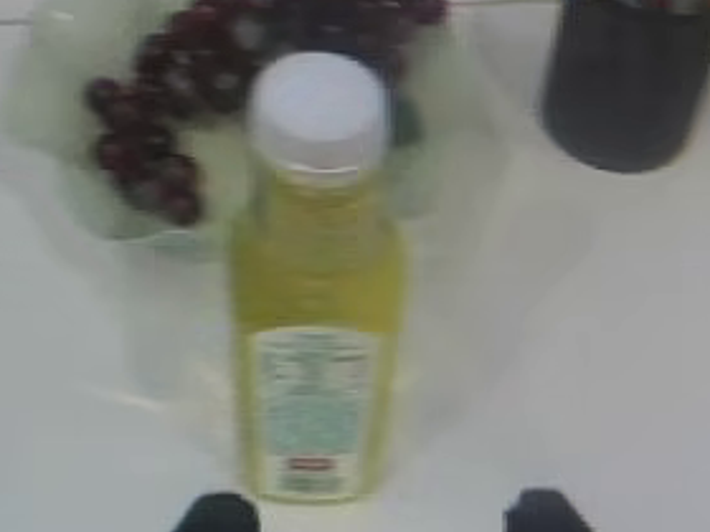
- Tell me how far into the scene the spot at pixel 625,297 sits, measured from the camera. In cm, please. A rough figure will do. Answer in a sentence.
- The estimated depth of the spot at pixel 625,297 from the camera is 58 centimetres.
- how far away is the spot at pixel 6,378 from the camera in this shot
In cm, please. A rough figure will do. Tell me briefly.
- The spot at pixel 6,378 sits 54 centimetres from the camera.
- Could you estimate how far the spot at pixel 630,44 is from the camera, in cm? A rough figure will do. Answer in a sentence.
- The spot at pixel 630,44 appears at a camera distance of 58 centimetres.
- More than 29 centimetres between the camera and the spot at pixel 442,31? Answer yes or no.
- Yes.
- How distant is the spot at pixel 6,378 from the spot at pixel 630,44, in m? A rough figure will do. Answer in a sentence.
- The straight-line distance between the spot at pixel 630,44 and the spot at pixel 6,378 is 0.32 metres.
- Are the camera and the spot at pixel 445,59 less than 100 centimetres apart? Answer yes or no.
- Yes.
